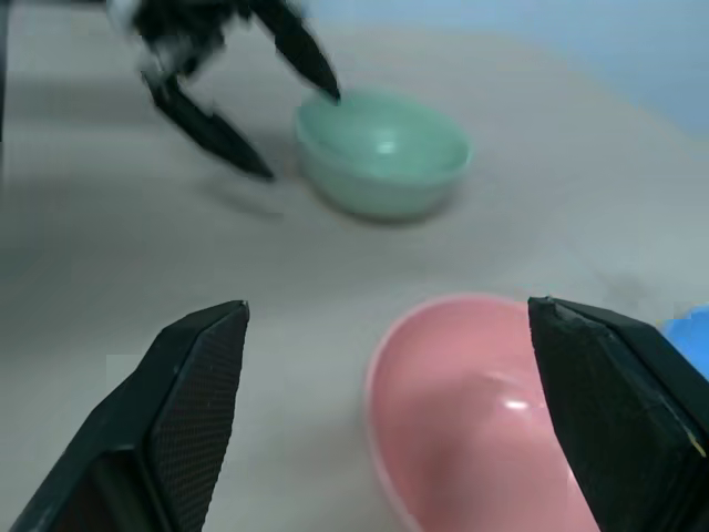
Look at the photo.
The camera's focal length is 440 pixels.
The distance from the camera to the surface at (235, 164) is 0.262 metres.
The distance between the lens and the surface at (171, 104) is 0.243 metres.
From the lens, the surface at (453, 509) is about 0.183 metres away.
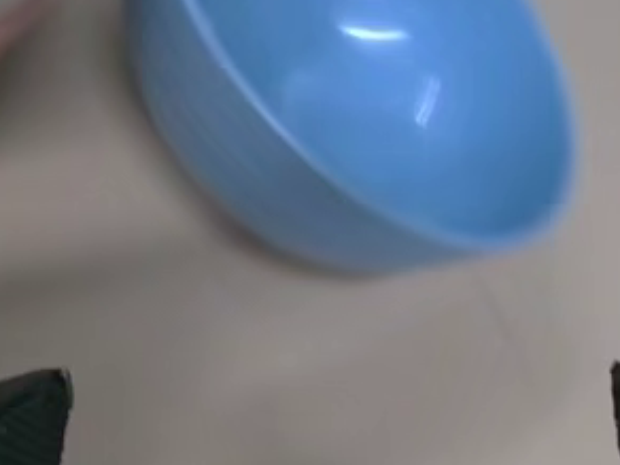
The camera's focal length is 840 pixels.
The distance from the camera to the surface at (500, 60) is 0.286 metres.
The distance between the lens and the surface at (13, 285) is 0.189 metres.
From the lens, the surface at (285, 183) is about 0.186 metres away.
